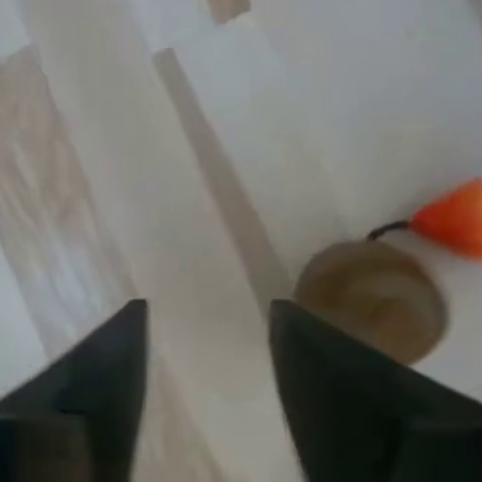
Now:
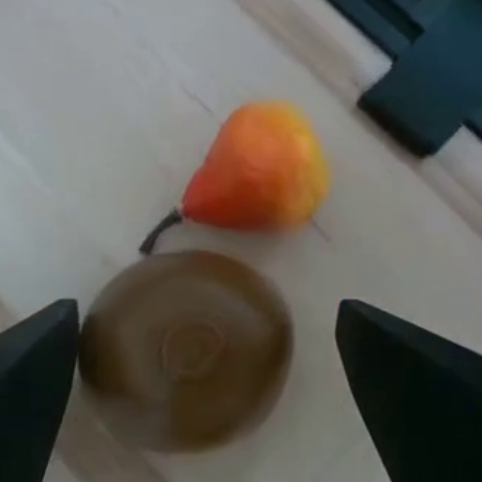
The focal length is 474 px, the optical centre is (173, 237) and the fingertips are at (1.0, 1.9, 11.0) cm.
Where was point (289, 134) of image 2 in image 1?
out of view
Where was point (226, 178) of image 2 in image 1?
[455, 219]
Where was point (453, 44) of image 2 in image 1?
out of view
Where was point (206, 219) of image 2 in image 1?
[424, 233]
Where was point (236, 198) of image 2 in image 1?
[454, 232]
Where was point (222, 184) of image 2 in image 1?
[449, 221]
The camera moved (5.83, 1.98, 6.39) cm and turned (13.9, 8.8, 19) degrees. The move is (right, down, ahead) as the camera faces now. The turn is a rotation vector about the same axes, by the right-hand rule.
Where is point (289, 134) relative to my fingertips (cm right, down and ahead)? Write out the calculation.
Match in image 1: out of view, so can't triangulate
Depth by eye ≈ 10.2 cm
Right of the camera = (x - centre x) × depth / focal length = (289 - 173) × 10.2 / 474 = 2.5 cm
Down from the camera = (y - centre y) × depth / focal length = (134 - 237) × 10.2 / 474 = -2.2 cm
Offset = (right, down, depth) - fingertips = (2.5, -2.2, 10.2) - (1.0, 1.9, 11.0) = (1.5, -4.1, -0.8) cm
Between the fingers? no
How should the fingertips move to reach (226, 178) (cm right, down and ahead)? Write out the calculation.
Match in image 1: (455, 219)
Lens distortion: small
Corrected for the turn = (455, 219) rotated by (-13.9, -8.8, -19) degrees = (364, 257)
Shift in x = 364 - 226 = 138 px
Pixels from centre = 364 - 173 = 191 px
Depth = (focal length × move right - pixels from centre × move ahead) / shift = (474 × 5.83 - 191 × 6.39) / 138 = (2763.42 - 1220.49) / 138 = 1542.93 / 138 = 11.2 cm
Right of the camera = (x - centre x) × depth / focal length = (226 - 173) × 11.2 / 474 = 1.3 cm
Down from the camera = (y - centre y) × depth / focal length = (178 - 237) × 11.2 / 474 = -1.4 cm
Offset = (right, down, depth) - fingertips = (1.3, -1.4, 11.2) - (1.0, 1.9, 11.0) = (0.3, -3.3, 0.2) cm
Between the fingers? no
